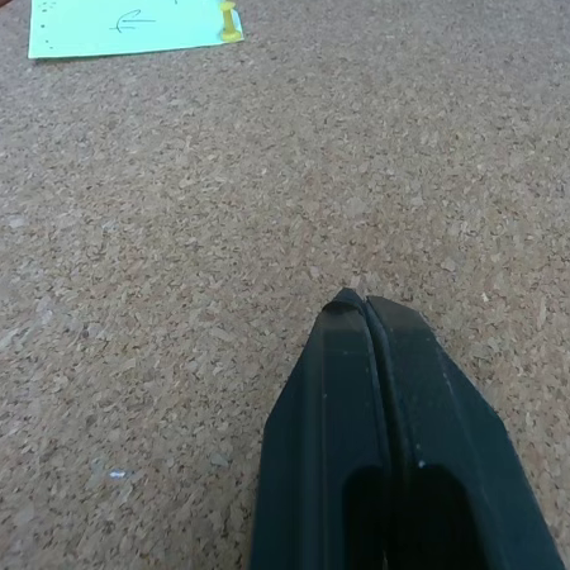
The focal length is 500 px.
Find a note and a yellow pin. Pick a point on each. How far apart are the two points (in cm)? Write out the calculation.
Note: at (91, 6), depth ≈ 20.5 cm
Yellow pin: at (229, 34), depth ≈ 18.8 cm
Difference across the image ≈ 6.4 cm
Depth difference = 20.5 − 18.8 = 1.7 cm
Distance = √(difference across the image² + depth difference²) = √(6.4² + 1.7²) = 6.6 cm
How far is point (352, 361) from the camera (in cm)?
7.5
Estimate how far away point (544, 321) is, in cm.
10.6
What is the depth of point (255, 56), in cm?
17.7
